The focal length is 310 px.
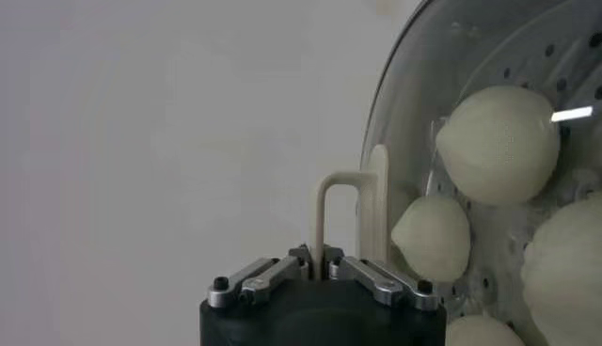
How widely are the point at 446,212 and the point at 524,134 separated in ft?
0.353

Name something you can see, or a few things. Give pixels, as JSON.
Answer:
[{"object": "glass", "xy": [395, 95]}]

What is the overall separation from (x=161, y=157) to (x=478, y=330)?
0.486 meters

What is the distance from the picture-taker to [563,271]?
4.94 inches

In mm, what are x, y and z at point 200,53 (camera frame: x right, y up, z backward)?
(-172, 205, -522)

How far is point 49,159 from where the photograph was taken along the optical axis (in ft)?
1.633

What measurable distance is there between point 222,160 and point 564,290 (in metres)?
0.467

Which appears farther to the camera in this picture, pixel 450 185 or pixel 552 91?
pixel 450 185

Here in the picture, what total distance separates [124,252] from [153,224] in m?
0.065

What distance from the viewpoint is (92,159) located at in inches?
19.86

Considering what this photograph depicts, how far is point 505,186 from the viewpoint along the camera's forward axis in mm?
184

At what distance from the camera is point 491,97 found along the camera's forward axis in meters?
0.190

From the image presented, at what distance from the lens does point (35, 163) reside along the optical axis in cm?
49.5

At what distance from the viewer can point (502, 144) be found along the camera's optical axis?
0.178 meters

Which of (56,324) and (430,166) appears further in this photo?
(56,324)

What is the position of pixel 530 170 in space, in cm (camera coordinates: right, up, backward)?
(13.1, 0.2, -17.6)

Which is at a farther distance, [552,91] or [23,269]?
[23,269]

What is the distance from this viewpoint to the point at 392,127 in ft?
0.950
